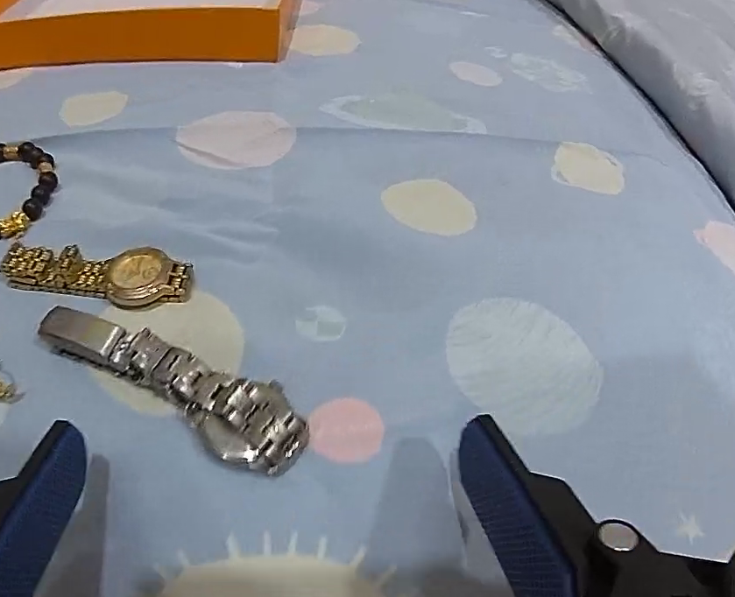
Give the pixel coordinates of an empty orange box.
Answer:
(140, 0)

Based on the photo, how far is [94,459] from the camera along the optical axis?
0.12 metres

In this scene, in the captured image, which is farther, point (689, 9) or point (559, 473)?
point (689, 9)

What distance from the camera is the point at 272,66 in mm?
259

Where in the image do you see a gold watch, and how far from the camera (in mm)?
(105, 271), 156 mm

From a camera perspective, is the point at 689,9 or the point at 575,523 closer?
the point at 575,523

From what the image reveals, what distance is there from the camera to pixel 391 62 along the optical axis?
274 millimetres

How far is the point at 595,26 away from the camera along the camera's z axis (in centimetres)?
33.0

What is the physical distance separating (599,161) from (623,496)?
16.0 centimetres

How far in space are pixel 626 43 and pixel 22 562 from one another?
0.39m

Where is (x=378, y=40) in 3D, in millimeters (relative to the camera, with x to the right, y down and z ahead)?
(11, -150, 294)

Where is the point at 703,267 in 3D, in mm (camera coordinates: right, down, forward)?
(141, -12, 195)

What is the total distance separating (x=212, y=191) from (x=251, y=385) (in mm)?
89

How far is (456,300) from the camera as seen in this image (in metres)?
0.17

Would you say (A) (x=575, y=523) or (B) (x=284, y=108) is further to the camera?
(B) (x=284, y=108)

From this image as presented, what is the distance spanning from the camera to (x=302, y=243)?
177 millimetres

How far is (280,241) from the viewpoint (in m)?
0.18

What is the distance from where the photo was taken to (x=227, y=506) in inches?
4.70

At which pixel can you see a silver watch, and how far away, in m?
[193, 385], 0.132 m

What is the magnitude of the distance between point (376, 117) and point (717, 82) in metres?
0.21
